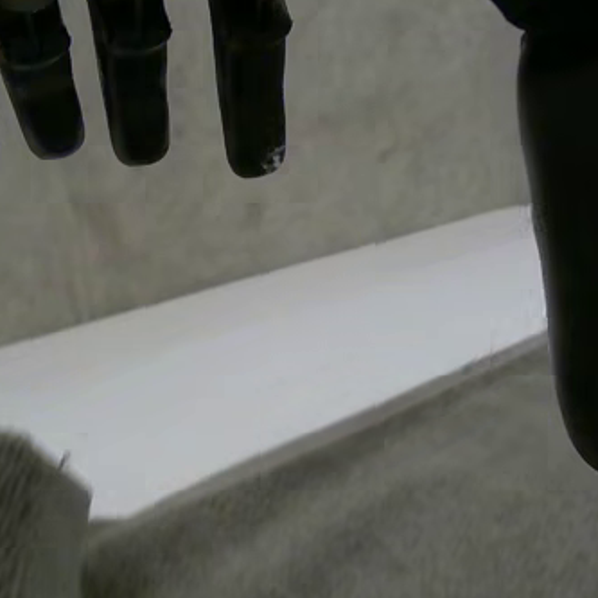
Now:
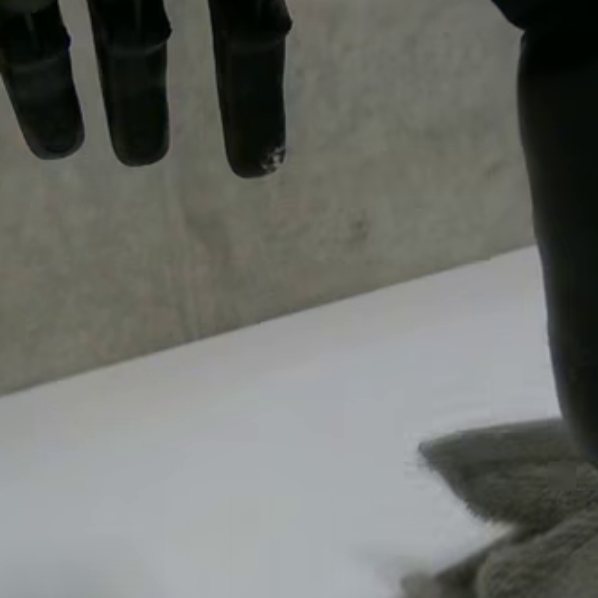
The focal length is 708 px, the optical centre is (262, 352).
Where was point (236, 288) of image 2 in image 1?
[127, 270]
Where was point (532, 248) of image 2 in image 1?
[424, 233]
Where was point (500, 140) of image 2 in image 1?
[392, 127]
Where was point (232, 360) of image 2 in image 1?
[118, 341]
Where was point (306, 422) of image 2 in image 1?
[180, 400]
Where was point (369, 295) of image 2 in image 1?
[263, 278]
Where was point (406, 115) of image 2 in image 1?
[299, 99]
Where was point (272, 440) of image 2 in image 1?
[143, 419]
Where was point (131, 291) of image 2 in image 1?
[16, 273]
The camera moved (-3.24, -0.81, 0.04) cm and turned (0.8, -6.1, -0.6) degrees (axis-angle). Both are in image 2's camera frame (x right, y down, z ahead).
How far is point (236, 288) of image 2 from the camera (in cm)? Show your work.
In image 1: (127, 270)
Lens distortion: small
With the camera's turn undone = (127, 270) rotated by (-0.8, 6.1, 0.6) degrees = (205, 280)
Parallax in x = 205 − 236 = -31 px
Pixels from centre = 205 − 262 = -57 px
Depth = (focal length × move right − pixels from centre × move ahead) ÷ parallax = (708 × (-3.24) − (-57) × 0.04) ÷ (-31) = (-2293.92 − (-2.28)) ÷ (-31) = -2291.64 ÷ (-31) = 73.9 cm
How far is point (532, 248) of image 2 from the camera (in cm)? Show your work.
In image 1: (424, 233)
Lens distortion: small
With the camera's turn undone = (424, 233) rotated by (-0.8, 6.1, 0.6) degrees = (506, 242)
Parallax in x = 506 − 532 = -26 px
Pixels from centre = 506 − 262 = 244 px
Depth = (focal length × move right − pixels from centre × move ahead) ÷ parallax = (708 × (-3.24) − 244 × 0.04) ÷ (-26) = (-2293.92 − 9.76) ÷ (-26) = -2303.68 ÷ (-26) = 88.6 cm
